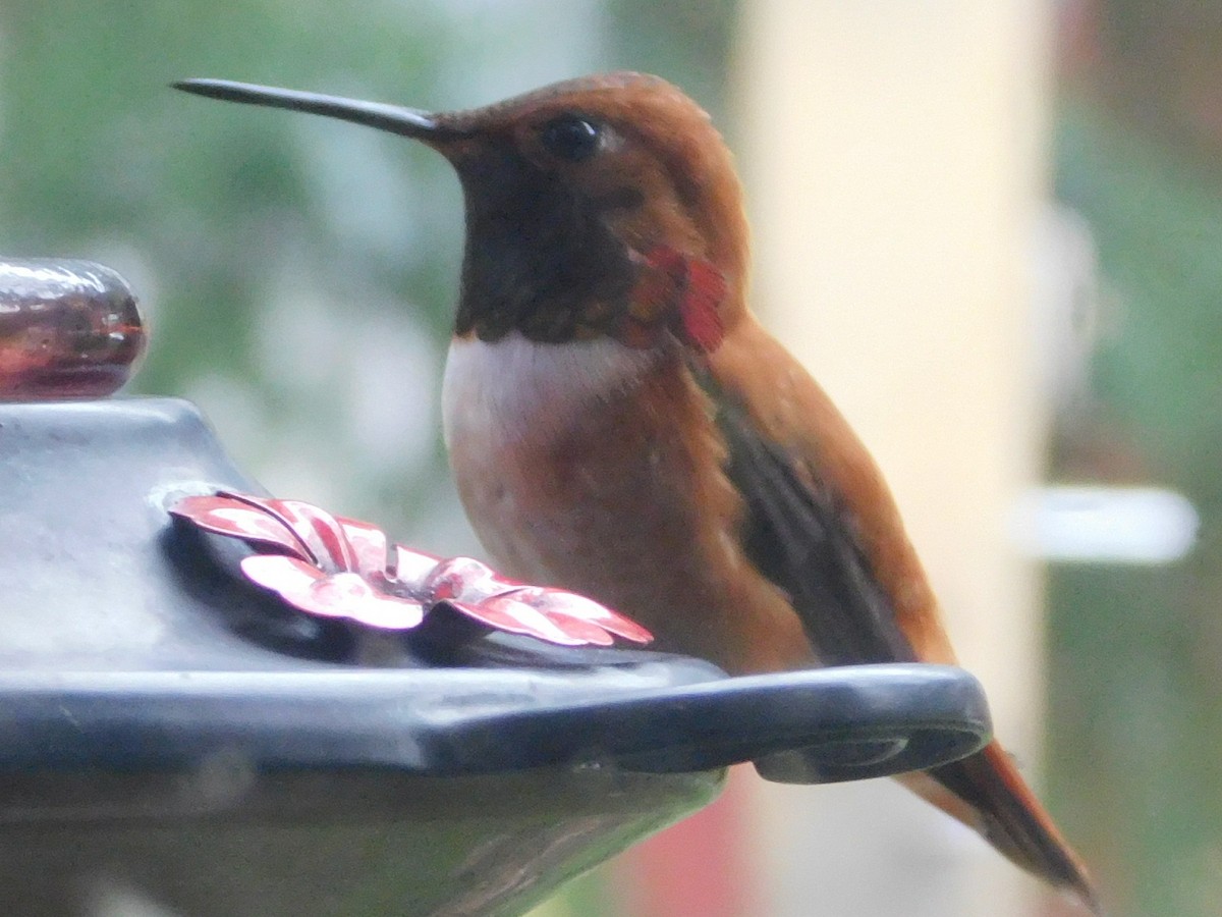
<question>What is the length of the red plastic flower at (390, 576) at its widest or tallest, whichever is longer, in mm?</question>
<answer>29 millimetres.</answer>
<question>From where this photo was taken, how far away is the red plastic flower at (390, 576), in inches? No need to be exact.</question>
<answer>7 inches.</answer>
